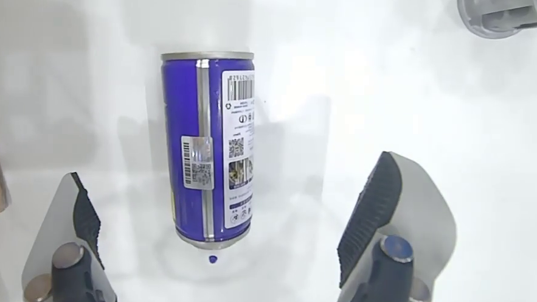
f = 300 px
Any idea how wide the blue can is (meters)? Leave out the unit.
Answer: 0.041
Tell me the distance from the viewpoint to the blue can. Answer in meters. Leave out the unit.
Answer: 0.126
